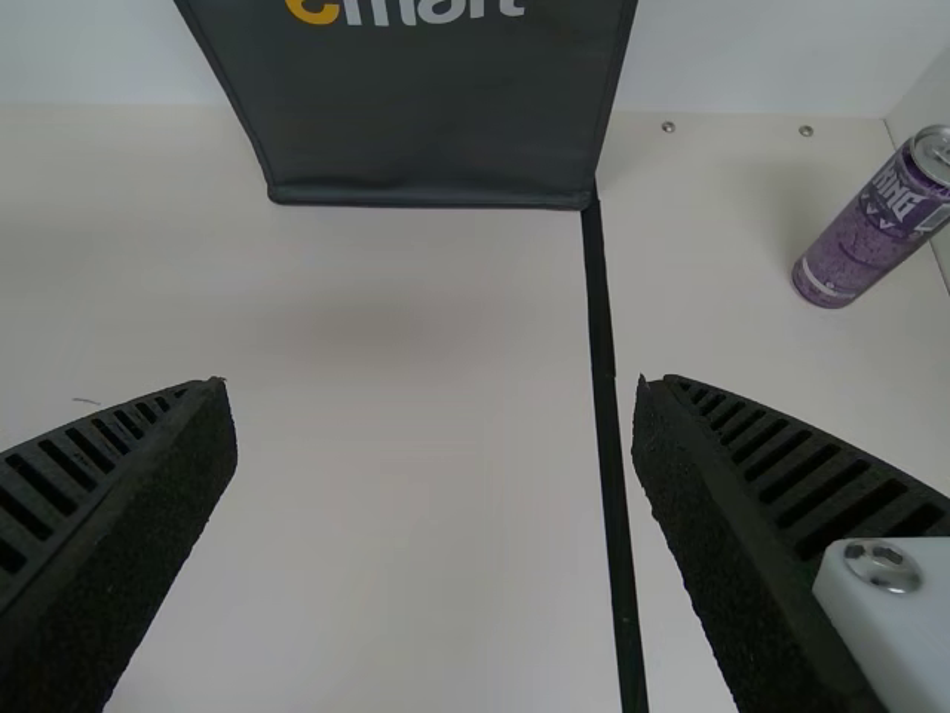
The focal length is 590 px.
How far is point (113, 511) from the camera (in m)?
0.076
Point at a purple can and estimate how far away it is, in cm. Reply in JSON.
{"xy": [875, 225], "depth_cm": 41.0}
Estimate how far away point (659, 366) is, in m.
0.476
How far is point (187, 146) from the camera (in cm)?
56.7
